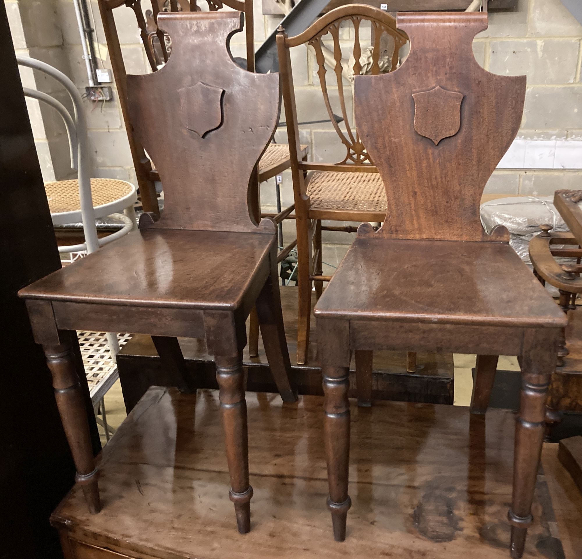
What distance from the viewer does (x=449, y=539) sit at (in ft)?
3.51

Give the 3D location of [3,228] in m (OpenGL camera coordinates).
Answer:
(-0.59, 0.10, -1.07)

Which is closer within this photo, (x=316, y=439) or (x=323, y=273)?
(x=316, y=439)

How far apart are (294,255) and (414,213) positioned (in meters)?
1.83

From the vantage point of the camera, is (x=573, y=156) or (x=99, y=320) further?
(x=573, y=156)

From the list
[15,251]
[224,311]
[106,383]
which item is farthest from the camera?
[106,383]

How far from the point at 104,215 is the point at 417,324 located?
111cm

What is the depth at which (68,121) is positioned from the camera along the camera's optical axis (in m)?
1.44

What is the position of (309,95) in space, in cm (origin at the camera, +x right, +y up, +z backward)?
(10, 103, -294)

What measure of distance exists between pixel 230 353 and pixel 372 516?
1.66 feet

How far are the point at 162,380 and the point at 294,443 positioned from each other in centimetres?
61

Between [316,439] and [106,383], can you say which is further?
[106,383]

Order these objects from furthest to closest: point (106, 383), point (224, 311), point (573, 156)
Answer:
point (573, 156), point (106, 383), point (224, 311)

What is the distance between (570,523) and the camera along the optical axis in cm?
122

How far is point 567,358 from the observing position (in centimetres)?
136

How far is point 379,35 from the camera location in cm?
142

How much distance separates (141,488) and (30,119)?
8.25 feet

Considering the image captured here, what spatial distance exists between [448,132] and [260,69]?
1.28 m

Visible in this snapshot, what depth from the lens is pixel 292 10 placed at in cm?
202

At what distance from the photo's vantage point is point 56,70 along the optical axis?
131 cm

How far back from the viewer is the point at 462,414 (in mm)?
1442

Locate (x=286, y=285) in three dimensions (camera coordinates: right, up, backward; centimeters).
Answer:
(-3, -3, -290)

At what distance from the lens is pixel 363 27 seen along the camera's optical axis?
9.04ft
